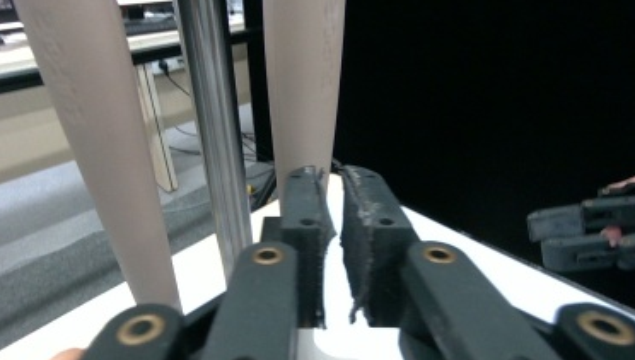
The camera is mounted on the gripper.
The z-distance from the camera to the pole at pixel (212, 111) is 0.144 m.
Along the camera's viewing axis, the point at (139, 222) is 0.105 m out.
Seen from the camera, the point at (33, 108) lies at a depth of 1.298 m.
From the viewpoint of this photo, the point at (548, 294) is 0.472 m away.
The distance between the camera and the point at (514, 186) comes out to 1.149 m.
